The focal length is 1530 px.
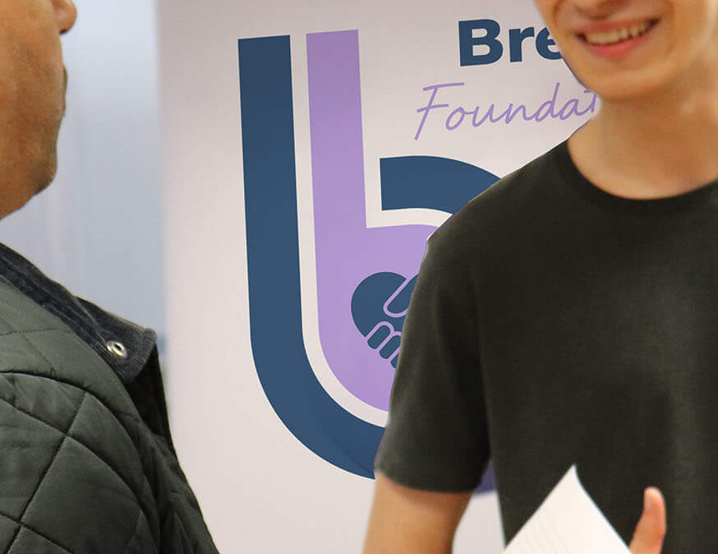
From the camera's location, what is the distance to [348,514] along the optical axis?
1.72m

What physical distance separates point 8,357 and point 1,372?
0.01m

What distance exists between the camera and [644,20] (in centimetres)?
130

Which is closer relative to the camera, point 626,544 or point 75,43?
point 626,544

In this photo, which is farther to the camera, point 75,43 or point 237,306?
point 75,43

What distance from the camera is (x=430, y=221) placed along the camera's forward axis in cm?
145

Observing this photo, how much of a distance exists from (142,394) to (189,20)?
807 millimetres

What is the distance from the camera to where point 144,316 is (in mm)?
4346

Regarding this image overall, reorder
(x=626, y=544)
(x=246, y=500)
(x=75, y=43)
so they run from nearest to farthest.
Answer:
(x=626, y=544), (x=246, y=500), (x=75, y=43)

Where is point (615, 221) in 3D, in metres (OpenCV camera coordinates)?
(0.23, -0.05, 1.39)

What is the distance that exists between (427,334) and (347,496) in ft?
0.90

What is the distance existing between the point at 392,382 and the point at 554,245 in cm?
21

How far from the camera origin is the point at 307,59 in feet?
4.85

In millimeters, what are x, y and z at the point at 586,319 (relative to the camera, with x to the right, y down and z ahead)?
(205, 38, 1386)

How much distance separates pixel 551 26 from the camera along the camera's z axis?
4.39 ft

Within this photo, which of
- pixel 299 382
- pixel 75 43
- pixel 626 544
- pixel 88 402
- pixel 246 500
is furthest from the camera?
pixel 75 43

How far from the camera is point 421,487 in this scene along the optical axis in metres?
1.47

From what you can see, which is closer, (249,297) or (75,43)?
(249,297)

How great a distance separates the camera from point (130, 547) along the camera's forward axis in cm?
77

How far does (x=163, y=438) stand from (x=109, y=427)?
5.6 inches

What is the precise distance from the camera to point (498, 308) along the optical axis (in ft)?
4.66

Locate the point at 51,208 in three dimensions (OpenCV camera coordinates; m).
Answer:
(-0.88, -0.20, 4.34)

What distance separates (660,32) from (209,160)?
1.63 ft
